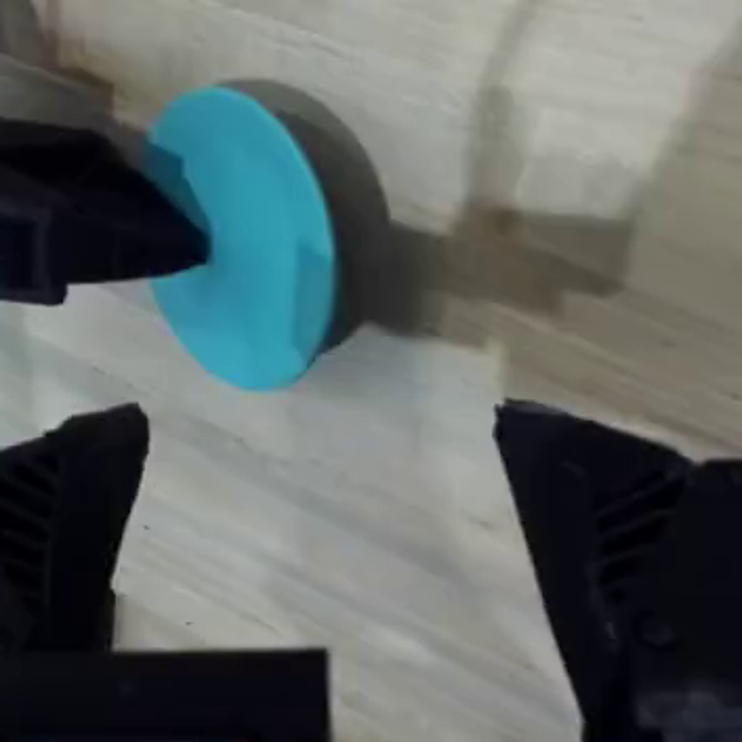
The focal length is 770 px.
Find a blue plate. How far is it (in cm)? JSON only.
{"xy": [249, 305], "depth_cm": 30.5}
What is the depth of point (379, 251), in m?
0.29
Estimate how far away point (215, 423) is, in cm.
36.8
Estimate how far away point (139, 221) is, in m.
0.28
